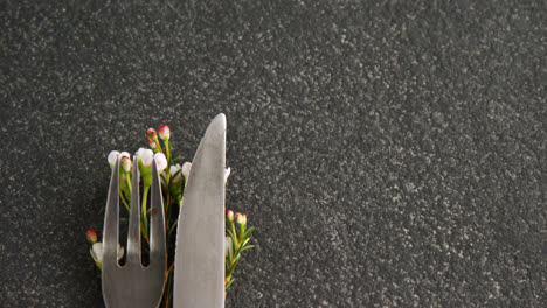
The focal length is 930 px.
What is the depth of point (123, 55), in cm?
41.4
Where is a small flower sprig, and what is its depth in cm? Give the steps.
Location: (235, 244)
Endpoints: (224, 293), (240, 214)
Apparent span = √((240 − 224)² + (293 − 214)²) = 81 px
True span ≈ 3.4 cm
Distance = focal length × true span / apparent span = 930 × 3.4 / 81 = 39.0 cm
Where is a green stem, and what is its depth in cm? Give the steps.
Location: (144, 211)
Endpoints: (145, 187), (145, 236)
Apparent span = 236 − 187 = 49 px
True span ≈ 2.0 cm
Distance = focal length × true span / apparent span = 930 × 2.0 / 49 = 38.0 cm
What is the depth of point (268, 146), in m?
0.409
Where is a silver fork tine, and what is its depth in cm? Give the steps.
Location: (134, 218)
Endpoints: (133, 263), (136, 156)
Apparent span = √((136 − 133)² + (263 − 156)²) = 107 px
True span ≈ 4.3 cm
Distance = focal length × true span / apparent span = 930 × 4.3 / 107 = 37.4 cm
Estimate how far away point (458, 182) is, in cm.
40.8
